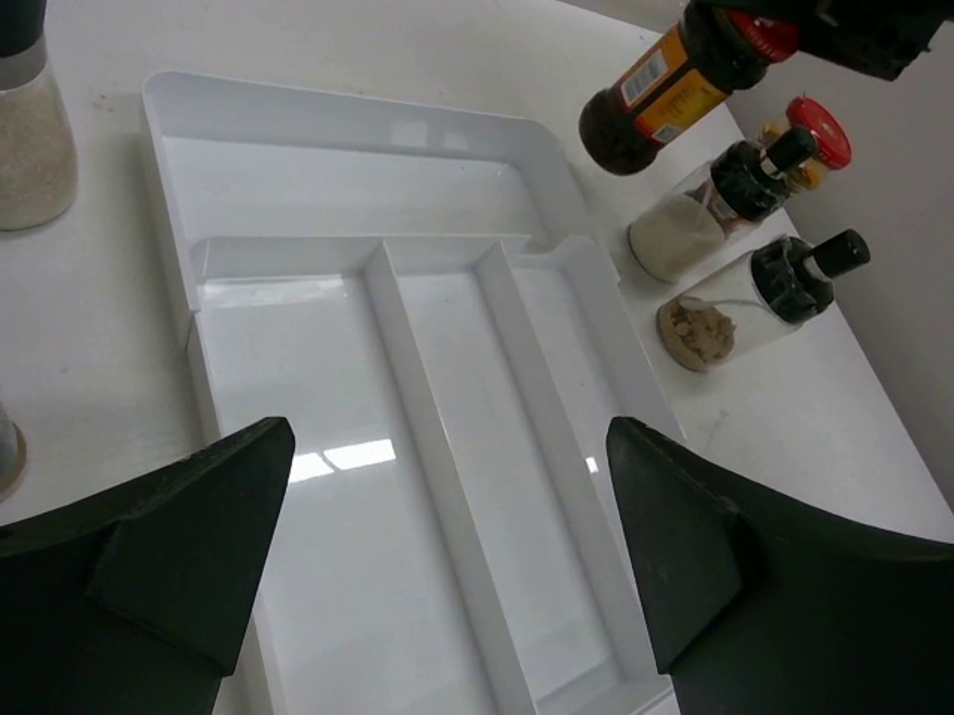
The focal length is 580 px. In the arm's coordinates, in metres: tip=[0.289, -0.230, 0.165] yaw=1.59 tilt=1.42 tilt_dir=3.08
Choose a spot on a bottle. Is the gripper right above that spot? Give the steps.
Bottle: at (720, 51)
Going straight down, the gripper lands at: (296, 544)
Error right in the picture ≈ 0.166 m
Error up in the picture ≈ 0.272 m
Picture right, in the arm's axes = (cos(yaw), sin(yaw)) = (cos(1.59), sin(1.59)) = (-0.019, 1.000)
Picture up, in the arm's axes = (-sin(yaw), cos(yaw)) = (-1.000, -0.019)
Move = error right * picture right + error up * picture up = 0.166 * (-0.019, 1.000) + 0.272 * (-1.000, -0.019) = (-0.275, 0.161) m
New position = tip + move = (0.289, -0.230) + (-0.275, 0.161) = (0.014, -0.069) m
Distance to move = sqrt((-0.275)^2 + 0.161^2) = 0.319 m
Lined up (within 0.02 m)? 0.319 >= 0.02, so no
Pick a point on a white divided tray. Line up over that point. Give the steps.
White divided tray: at (392, 283)
Going straight down, the gripper lands at: (296, 544)
Error right in the picture ≈ 0.023 m
Error up in the picture ≈ 0.133 m
Picture right, in the arm's axes = (cos(yaw), sin(yaw)) = (cos(1.59), sin(1.59)) = (-0.019, 1.000)
Picture up, in the arm's axes = (-sin(yaw), cos(yaw)) = (-1.000, -0.019)
Move = error right * picture right + error up * picture up = 0.023 * (-0.019, 1.000) + 0.133 * (-1.000, -0.019) = (-0.133, 0.020) m
New position = tip + move = (0.289, -0.230) + (-0.133, 0.020) = (0.156, -0.210) m
Distance to move = sqrt((-0.133)^2 + 0.020^2) = 0.134 m
Lined up to begin with (within 0.02 m)? 0.134 >= 0.02, so no
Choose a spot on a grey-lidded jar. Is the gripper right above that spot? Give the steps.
Grey-lidded jar: at (38, 149)
Going straight down, the gripper lands at: (296, 544)
Error right in the picture ≈ -0.138 m
Error up in the picture ≈ 0.133 m
Picture right, in the arm's axes = (cos(yaw), sin(yaw)) = (cos(1.59), sin(1.59)) = (-0.019, 1.000)
Picture up, in the arm's axes = (-sin(yaw), cos(yaw)) = (-1.000, -0.019)
Move = error right * picture right + error up * picture up = -0.138 * (-0.019, 1.000) + 0.133 * (-1.000, -0.019) = (-0.130, -0.141) m
New position = tip + move = (0.289, -0.230) + (-0.130, -0.141) = (0.159, -0.371) m
Distance to move = sqrt((-0.130)^2 + (-0.141)^2) = 0.192 m
Lined up (within 0.02 m)? 0.192 >= 0.02, so no
